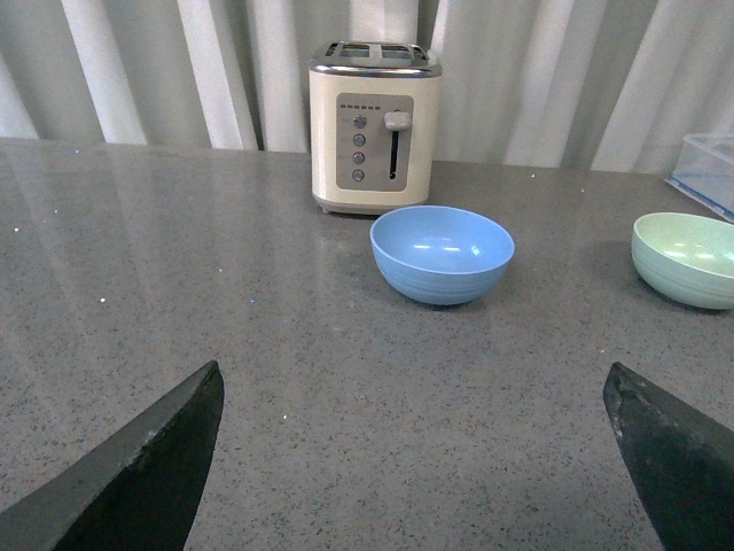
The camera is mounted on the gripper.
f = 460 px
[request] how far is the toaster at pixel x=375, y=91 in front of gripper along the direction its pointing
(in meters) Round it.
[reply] Approx. 0.45 meters
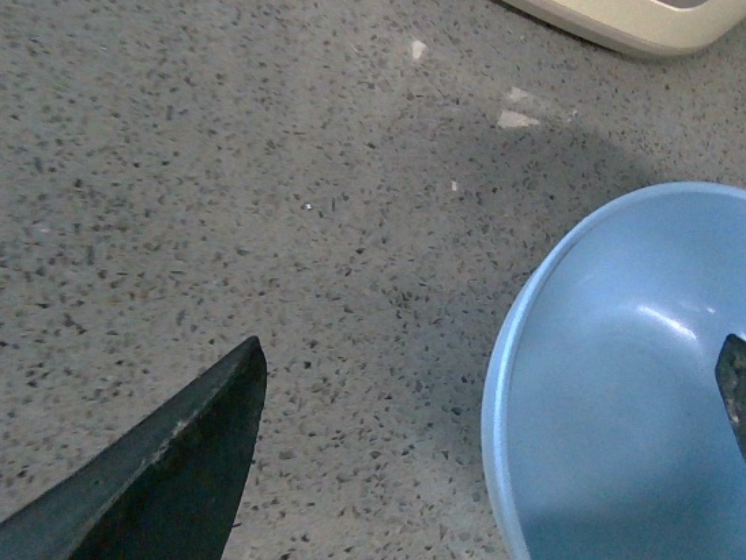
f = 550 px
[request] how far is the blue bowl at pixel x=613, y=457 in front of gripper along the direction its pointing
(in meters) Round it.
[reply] Approx. 0.04 meters
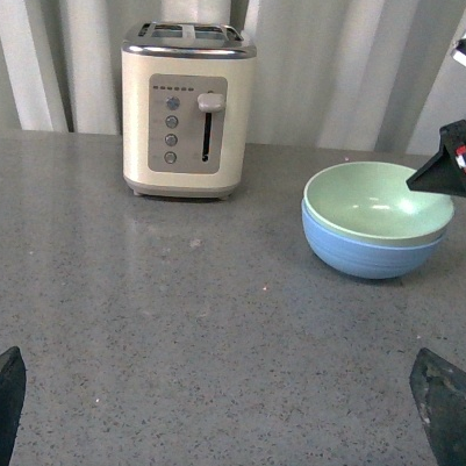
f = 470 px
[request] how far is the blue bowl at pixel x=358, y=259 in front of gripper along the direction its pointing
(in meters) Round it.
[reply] Approx. 0.29 meters
